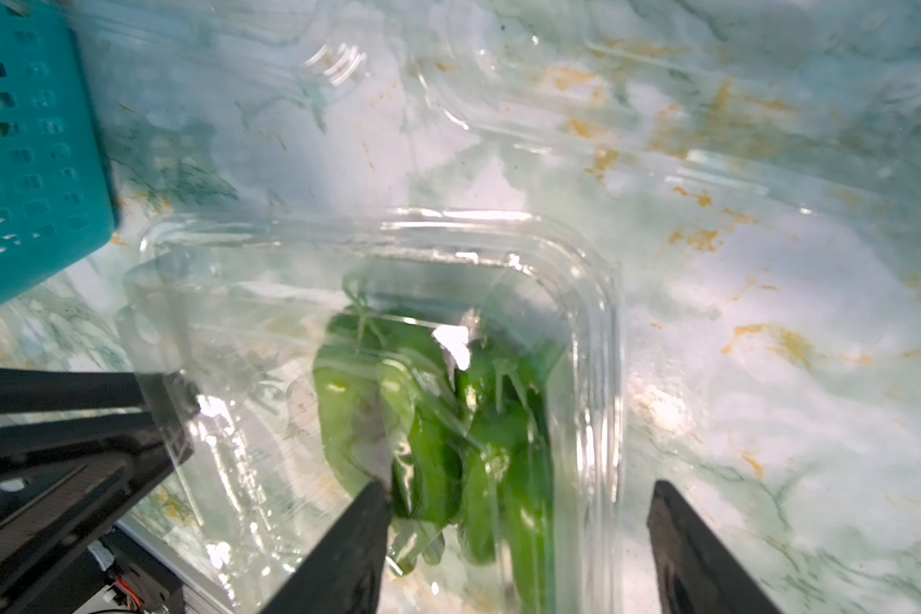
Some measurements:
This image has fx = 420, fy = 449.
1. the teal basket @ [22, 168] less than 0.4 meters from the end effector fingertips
yes
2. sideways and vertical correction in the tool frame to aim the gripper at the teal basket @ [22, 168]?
0.199 meters left / 0.044 meters up
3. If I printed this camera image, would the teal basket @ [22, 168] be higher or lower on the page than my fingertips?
higher
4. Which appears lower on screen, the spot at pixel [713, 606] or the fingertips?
the spot at pixel [713, 606]
